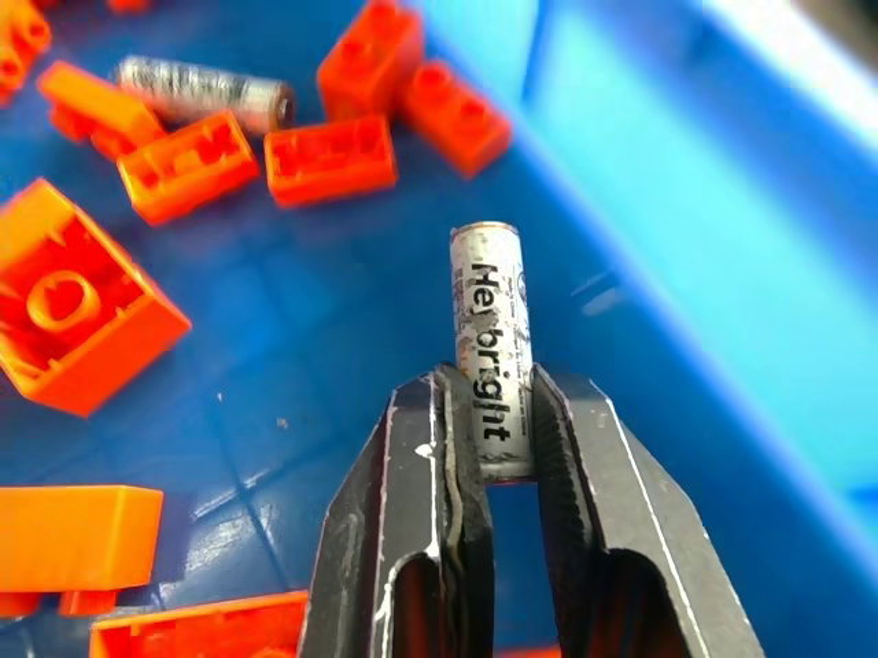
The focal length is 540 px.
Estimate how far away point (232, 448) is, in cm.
13.0
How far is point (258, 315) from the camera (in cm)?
14.0
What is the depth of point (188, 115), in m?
0.152
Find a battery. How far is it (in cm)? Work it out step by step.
Pixel: (491, 328)
Opposite edges: (458, 354), (530, 348)
Span in pixels = sqrt((530 - 458)^2 + (354 - 348)^2) = 72 px
Real span ≈ 1.4 cm
Depth = focal length * real span / span in pixels = 540 * 1.4 / 72 = 10.5 cm
